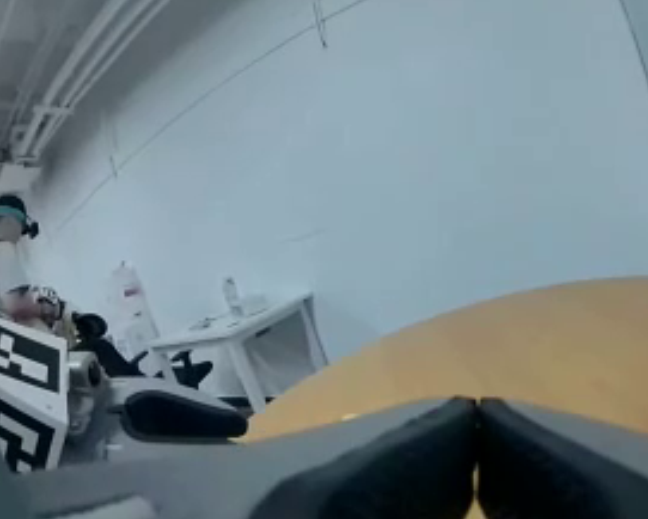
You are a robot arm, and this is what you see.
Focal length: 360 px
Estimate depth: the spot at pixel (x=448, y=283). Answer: Roughly 172.9 cm.
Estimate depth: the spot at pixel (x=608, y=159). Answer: Roughly 112.9 cm.
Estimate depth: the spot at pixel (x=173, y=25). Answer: Roughly 268.0 cm.
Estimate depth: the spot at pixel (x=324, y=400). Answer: Roughly 71.5 cm.
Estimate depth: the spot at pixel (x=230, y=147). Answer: Roughly 243.0 cm.
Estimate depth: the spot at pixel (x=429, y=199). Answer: Roughly 169.0 cm.
